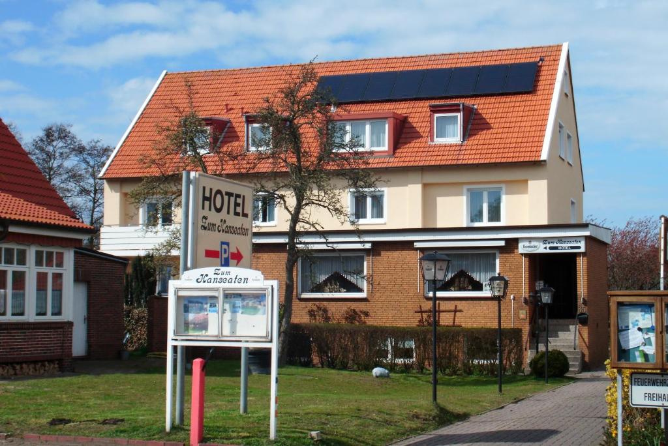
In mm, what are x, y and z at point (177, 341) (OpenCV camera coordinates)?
(-2300, 1745, 13406)

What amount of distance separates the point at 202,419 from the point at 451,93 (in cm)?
2470

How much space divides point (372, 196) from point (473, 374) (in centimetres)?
666

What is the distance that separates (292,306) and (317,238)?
2477mm

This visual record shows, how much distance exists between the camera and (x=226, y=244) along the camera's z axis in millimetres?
14664

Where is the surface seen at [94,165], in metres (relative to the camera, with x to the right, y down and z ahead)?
(-14.79, -3.53, 56.56)

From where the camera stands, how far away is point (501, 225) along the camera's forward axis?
28.9 m

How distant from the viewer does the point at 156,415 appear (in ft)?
47.6

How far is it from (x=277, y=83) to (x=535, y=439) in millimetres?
27064

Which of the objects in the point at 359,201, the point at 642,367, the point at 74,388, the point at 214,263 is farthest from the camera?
the point at 359,201

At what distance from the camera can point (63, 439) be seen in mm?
12867

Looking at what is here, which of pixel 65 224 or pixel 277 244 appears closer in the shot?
pixel 65 224

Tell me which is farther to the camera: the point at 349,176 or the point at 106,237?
the point at 106,237

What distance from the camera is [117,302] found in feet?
92.6

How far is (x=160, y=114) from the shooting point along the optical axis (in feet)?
128

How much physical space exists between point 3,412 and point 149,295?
751 inches

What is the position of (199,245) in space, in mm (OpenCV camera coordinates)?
(-2064, 345, 14016)

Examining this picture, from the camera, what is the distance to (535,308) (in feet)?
94.9

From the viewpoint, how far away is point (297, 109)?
24234mm

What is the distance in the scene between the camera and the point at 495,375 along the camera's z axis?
85.8 ft

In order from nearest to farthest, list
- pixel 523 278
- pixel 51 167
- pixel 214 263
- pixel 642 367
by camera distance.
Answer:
pixel 642 367, pixel 214 263, pixel 523 278, pixel 51 167

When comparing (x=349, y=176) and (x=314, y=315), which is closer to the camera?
(x=349, y=176)

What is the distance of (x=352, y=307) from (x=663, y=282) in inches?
727
